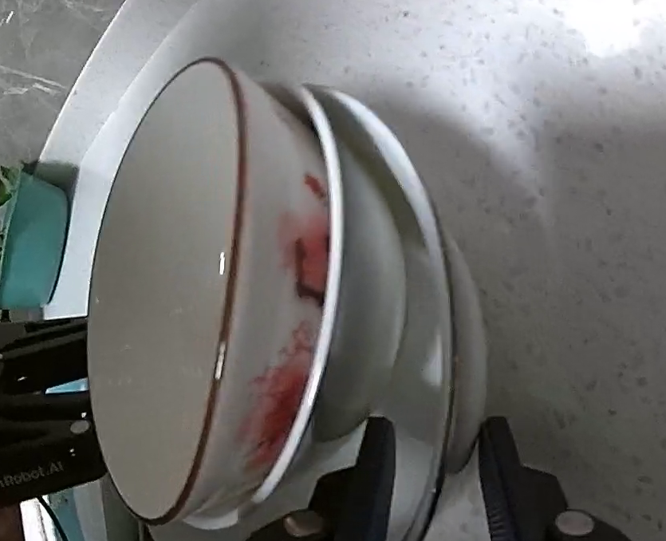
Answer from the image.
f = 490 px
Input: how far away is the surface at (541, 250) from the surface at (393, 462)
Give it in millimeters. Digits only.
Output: 74
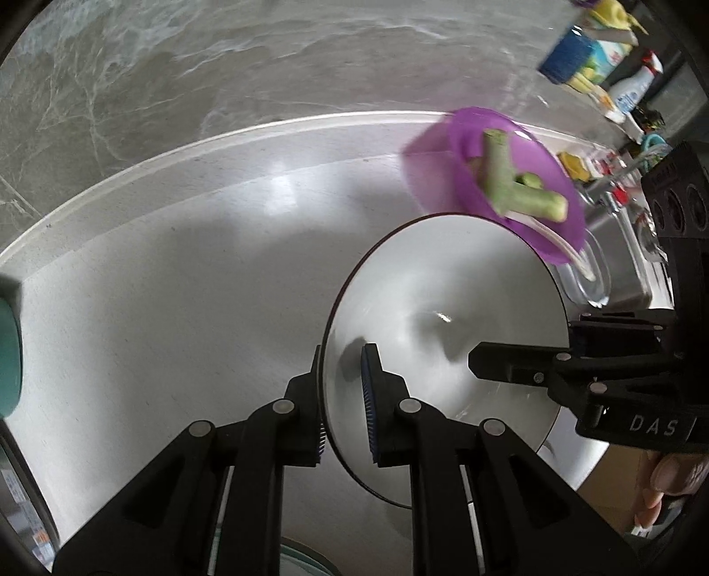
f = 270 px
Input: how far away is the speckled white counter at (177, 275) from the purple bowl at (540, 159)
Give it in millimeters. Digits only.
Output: 534
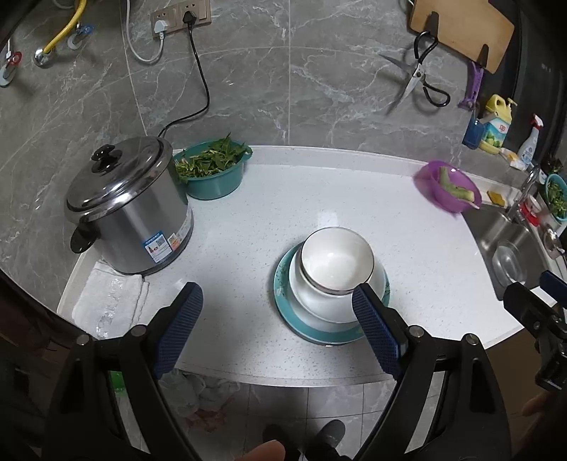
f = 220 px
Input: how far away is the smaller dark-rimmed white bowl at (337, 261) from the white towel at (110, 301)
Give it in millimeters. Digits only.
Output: 473
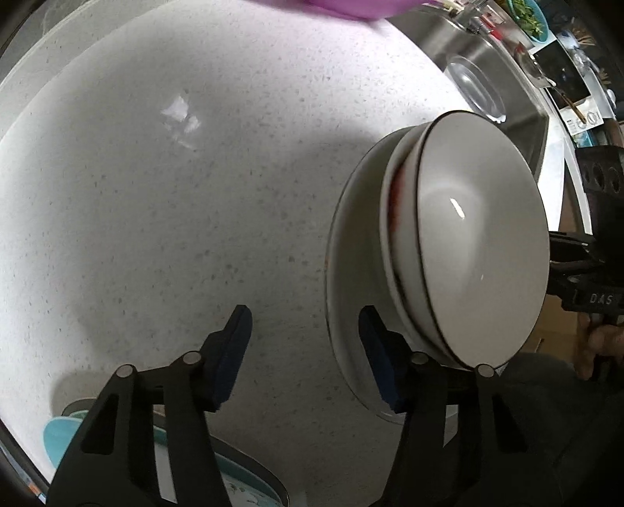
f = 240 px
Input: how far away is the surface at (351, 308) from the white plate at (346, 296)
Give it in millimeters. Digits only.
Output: 7
